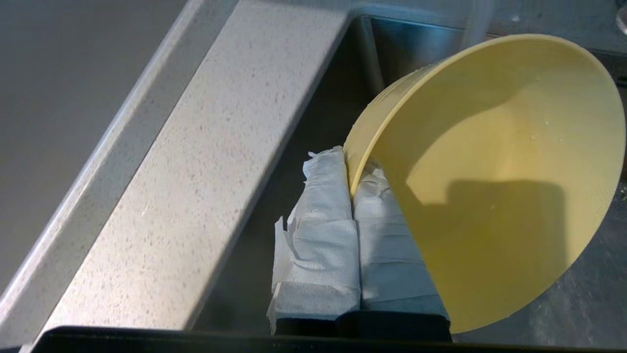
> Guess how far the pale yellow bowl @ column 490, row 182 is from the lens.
around 6.8 inches
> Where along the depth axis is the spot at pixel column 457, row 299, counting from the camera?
around 6.2 inches
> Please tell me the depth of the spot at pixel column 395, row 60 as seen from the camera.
around 15.3 inches
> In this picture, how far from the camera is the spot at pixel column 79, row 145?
around 12.7 inches
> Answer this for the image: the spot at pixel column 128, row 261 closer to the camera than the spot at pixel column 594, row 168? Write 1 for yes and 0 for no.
0
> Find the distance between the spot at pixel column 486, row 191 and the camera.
around 6.9 inches
